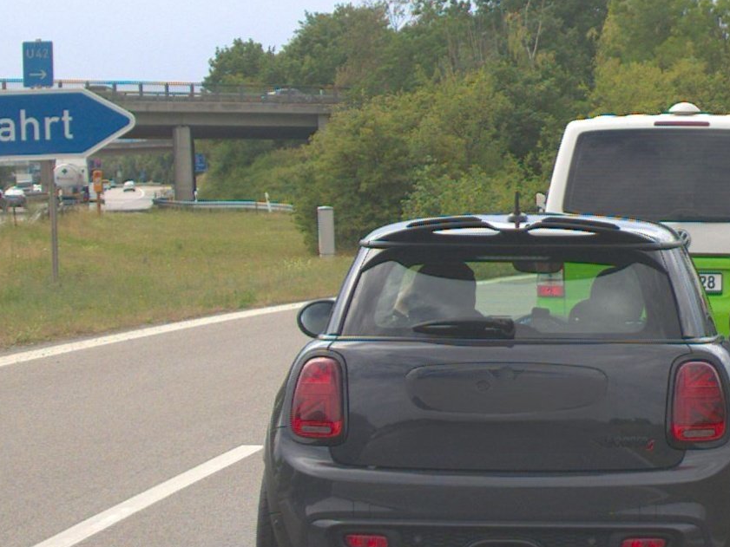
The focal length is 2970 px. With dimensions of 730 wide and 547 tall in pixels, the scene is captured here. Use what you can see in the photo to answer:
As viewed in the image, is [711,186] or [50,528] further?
[711,186]

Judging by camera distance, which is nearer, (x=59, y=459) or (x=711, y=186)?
(x=59, y=459)

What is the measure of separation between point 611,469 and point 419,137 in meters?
63.9

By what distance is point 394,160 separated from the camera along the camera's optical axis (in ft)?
242

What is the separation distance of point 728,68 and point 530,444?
68.2m

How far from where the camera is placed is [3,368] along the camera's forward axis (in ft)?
75.6

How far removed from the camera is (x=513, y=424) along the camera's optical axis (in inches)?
387

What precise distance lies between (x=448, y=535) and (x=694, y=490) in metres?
0.82

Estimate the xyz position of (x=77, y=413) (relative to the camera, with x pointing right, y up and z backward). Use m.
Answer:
(-1.85, -0.90, -19.34)

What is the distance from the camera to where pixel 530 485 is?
9.77m

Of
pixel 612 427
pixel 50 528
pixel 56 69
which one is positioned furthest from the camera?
pixel 56 69

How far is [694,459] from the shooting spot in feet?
31.7

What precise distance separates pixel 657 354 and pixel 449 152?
63162 millimetres

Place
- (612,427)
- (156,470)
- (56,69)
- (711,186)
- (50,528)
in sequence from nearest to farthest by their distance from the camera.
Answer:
(612,427), (50,528), (156,470), (711,186), (56,69)

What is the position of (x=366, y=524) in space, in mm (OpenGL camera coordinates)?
(7, -821, -9808)

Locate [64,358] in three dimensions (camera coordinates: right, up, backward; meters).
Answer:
(-2.43, -0.68, -24.22)

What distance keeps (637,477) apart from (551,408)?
14.1 inches

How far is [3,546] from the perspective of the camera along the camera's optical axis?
12.6 meters

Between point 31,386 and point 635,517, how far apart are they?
1232cm

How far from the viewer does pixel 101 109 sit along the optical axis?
41.2 m

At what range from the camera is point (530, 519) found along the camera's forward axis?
31.8ft

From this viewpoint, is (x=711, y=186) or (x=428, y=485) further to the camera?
(x=711, y=186)

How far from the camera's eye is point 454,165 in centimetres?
6883
